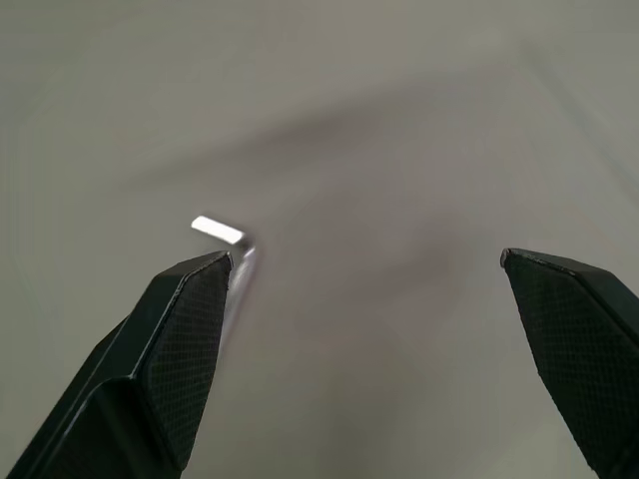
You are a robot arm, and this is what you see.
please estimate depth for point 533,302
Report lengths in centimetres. Maybe 8.7 centimetres.
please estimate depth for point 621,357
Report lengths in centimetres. Maybe 6.2 centimetres.
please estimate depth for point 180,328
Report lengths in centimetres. Maybe 6.9 centimetres.
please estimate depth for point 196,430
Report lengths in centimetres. Maybe 7.4 centimetres.
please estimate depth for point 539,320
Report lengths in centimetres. Maybe 8.4 centimetres.
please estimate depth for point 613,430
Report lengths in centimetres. Maybe 6.3 centimetres.
